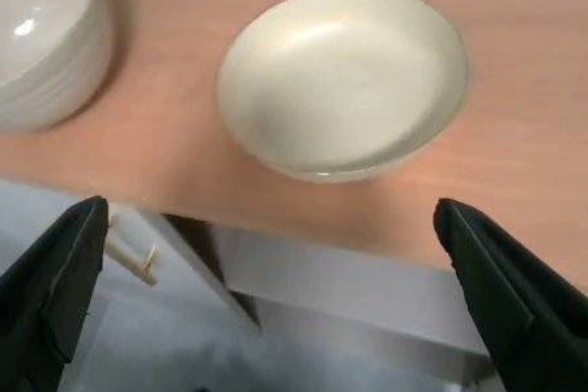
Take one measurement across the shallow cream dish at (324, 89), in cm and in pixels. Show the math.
Actual size ≈ 15.7 cm
Endpoints: (233, 135), (452, 26)
Size in the image = √((452 - 233)² + (135 - 26)²) = 245 px
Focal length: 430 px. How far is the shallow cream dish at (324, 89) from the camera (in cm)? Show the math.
Distance from the camera = focal length · actual size / size in the image = 430 · 15.7 / 245 = 27.6 cm
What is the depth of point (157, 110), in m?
0.335
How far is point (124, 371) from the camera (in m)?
1.022
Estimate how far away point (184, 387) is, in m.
0.979
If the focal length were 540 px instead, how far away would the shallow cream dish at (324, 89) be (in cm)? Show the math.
Distance from the camera = focal length · actual size / size in the image = 540 · 15.7 / 245 = 34.6 cm
